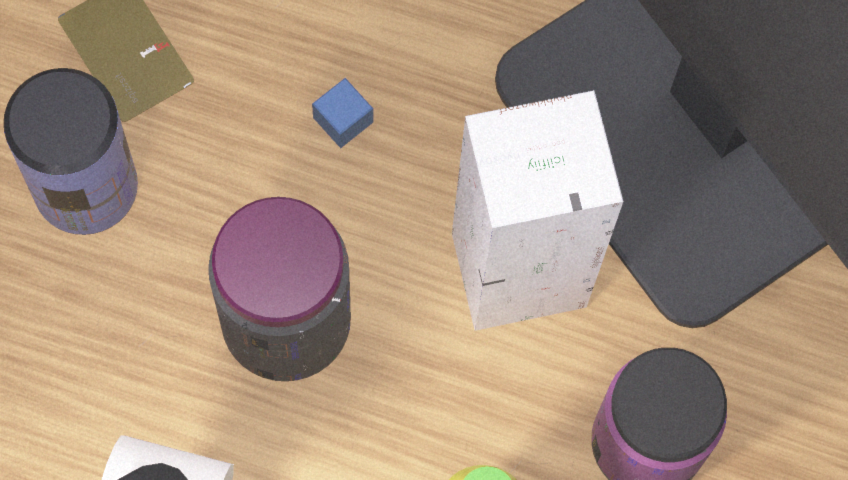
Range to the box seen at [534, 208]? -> 1.15m
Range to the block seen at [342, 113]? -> 1.36m
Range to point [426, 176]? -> 1.38m
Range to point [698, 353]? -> 1.35m
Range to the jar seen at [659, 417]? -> 1.22m
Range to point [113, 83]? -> 1.39m
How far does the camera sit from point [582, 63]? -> 1.39m
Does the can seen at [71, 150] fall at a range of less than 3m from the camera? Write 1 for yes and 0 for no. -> 1
